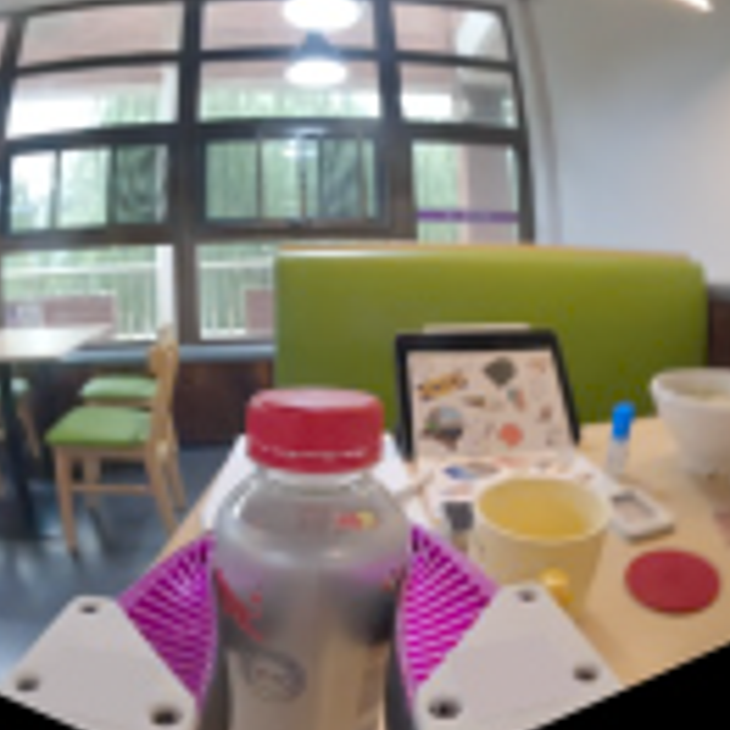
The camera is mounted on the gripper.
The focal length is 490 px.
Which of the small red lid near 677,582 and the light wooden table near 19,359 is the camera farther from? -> light wooden table
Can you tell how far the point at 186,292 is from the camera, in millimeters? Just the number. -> 2920
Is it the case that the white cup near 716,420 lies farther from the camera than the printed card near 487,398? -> Nope
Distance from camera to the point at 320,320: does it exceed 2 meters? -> Nope
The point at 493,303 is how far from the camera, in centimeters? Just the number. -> 121.5
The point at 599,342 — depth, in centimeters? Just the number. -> 123.0
